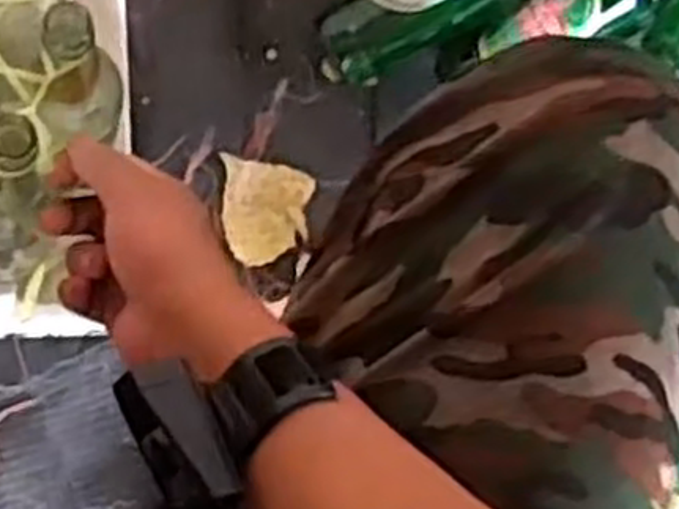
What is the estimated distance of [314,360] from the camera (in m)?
0.530

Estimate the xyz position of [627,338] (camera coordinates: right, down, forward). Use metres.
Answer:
(0.117, 0.036, 0.527)

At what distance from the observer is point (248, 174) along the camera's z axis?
3.170 ft

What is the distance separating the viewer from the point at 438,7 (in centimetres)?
97.6

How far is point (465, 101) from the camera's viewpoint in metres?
0.585

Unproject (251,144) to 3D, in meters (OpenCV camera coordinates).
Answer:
(-0.076, -0.093, 0.987)

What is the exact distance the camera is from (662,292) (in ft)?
1.769

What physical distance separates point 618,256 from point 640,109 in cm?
6.9

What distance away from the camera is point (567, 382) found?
1.687 ft

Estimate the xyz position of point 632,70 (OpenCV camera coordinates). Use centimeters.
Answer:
(12.5, -8.1, 56.1)

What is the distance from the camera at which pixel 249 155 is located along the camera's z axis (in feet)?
3.238

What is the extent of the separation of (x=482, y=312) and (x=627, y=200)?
76 millimetres

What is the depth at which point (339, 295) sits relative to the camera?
56.6 cm

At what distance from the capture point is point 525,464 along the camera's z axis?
1.669ft

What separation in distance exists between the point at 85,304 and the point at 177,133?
36.9 centimetres

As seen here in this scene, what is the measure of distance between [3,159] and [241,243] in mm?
410

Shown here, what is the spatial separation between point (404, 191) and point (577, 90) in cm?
8.7
